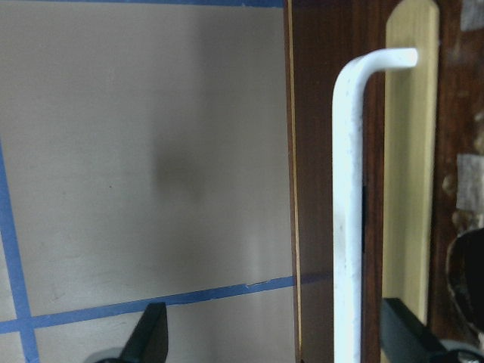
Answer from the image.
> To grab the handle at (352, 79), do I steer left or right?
Right for the handle at (352, 79).
